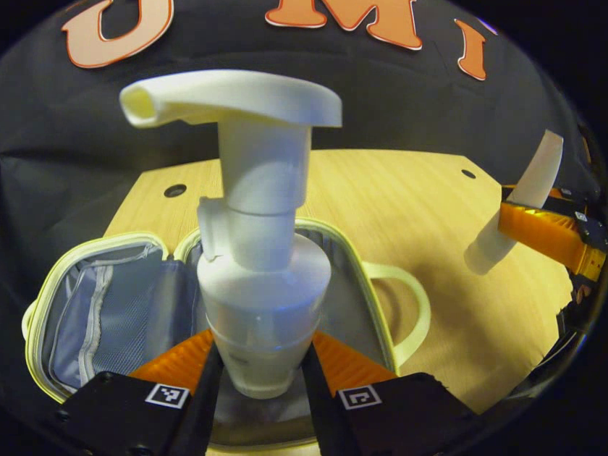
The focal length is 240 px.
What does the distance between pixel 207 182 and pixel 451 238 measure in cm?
53.4

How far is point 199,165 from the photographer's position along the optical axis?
0.532 meters

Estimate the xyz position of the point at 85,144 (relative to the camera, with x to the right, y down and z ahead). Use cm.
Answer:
(-50.7, -24.3, 33.2)

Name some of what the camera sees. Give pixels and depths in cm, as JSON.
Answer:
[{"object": "suitcase handle", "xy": [409, 304], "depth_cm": 28.6}, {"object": "white pump bottle", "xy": [257, 260], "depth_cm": 7.5}, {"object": "open pale-yellow suitcase", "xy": [111, 311], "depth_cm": 22.0}]

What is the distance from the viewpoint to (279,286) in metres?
0.075

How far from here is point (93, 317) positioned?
8.11 inches

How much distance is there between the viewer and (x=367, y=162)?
1.904 feet

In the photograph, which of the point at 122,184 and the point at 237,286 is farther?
the point at 122,184

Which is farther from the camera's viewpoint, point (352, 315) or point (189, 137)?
point (189, 137)

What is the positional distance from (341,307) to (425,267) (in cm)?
18.3

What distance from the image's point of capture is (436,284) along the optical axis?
0.317m

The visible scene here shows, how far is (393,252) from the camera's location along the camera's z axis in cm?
36.5

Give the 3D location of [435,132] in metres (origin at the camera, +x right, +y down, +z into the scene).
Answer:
(0.424, -0.335, 0.582)

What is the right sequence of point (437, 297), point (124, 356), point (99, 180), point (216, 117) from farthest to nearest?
point (99, 180), point (437, 297), point (124, 356), point (216, 117)

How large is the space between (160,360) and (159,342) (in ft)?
0.401

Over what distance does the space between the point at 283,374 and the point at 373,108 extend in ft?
1.968

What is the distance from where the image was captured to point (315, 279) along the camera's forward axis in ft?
0.267

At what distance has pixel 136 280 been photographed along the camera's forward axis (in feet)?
0.853
